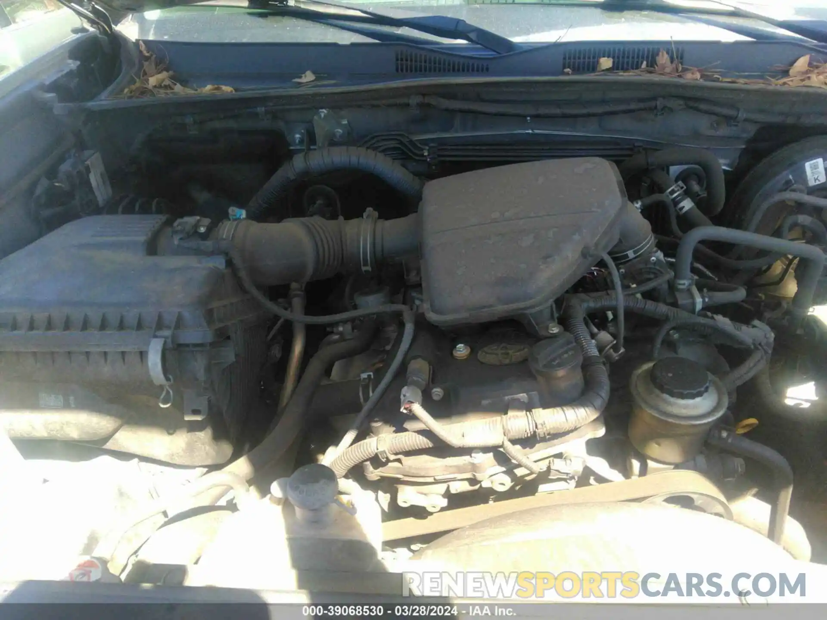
The range from the camera to the plastic engine cover is 40.2 inches.
